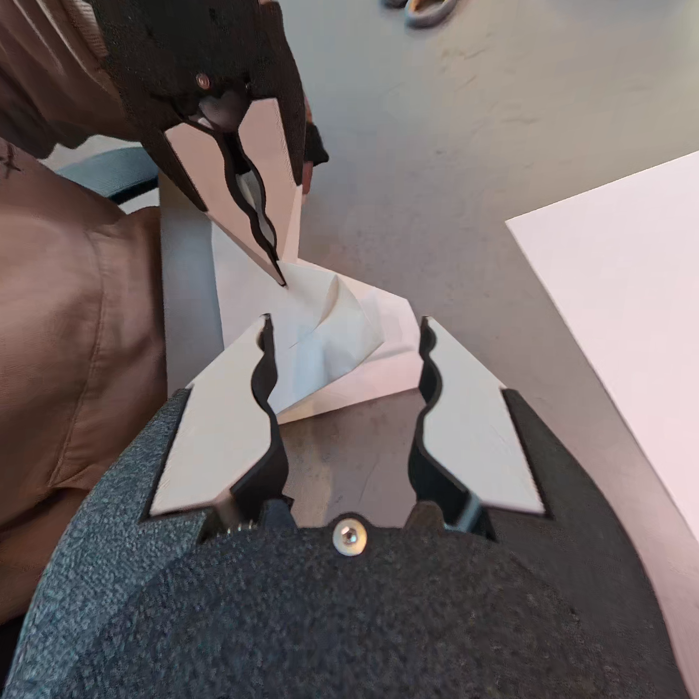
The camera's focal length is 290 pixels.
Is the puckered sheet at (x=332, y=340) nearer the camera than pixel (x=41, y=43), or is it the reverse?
The puckered sheet at (x=332, y=340)
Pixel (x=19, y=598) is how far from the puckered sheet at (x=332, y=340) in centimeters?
Roughly 32.0cm
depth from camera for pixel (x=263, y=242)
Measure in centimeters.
Roughly 19.6cm
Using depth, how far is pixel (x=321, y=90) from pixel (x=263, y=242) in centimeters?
Roughly 21.4cm
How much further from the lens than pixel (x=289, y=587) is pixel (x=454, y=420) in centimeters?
Roughly 3.5cm
